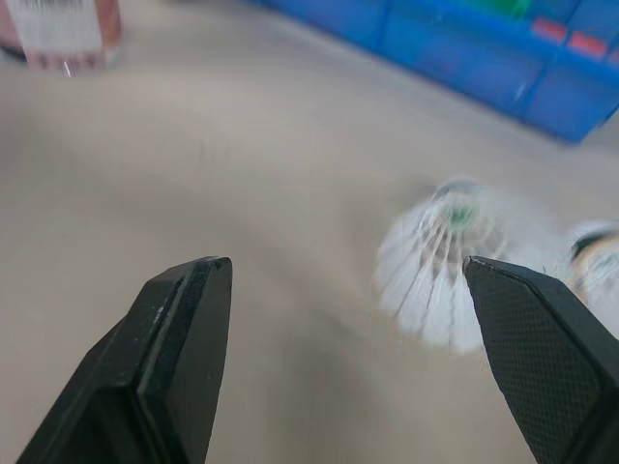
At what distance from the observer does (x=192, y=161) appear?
17.7 cm

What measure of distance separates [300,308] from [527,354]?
0.249 ft

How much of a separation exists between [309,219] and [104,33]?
0.165 m

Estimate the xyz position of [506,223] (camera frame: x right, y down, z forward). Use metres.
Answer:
(0.095, -0.005, 0.185)

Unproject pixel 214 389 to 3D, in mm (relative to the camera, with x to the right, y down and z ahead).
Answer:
(-20, 32, 78)

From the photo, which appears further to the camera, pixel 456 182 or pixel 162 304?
pixel 456 182

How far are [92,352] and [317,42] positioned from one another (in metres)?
0.317

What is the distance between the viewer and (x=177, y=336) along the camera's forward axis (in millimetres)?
63

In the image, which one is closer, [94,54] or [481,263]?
[481,263]

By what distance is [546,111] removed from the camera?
0.910 feet

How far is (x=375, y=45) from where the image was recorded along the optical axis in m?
0.320

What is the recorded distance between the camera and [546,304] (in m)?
0.070

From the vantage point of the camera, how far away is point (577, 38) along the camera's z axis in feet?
1.305

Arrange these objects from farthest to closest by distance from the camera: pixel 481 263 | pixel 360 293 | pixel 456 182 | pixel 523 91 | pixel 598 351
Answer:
pixel 523 91, pixel 456 182, pixel 360 293, pixel 481 263, pixel 598 351

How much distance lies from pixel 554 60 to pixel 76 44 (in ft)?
0.997

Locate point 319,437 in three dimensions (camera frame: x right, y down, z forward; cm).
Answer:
(0.2, 5.4, 10.1)

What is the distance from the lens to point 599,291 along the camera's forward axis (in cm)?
16.4

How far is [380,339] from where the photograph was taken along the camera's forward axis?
13.2cm

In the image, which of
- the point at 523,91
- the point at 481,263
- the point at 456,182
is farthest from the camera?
the point at 523,91

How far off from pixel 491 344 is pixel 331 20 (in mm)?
321

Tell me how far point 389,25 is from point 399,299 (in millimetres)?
252

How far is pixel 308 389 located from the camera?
0.111 m

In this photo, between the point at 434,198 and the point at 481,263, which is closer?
the point at 481,263
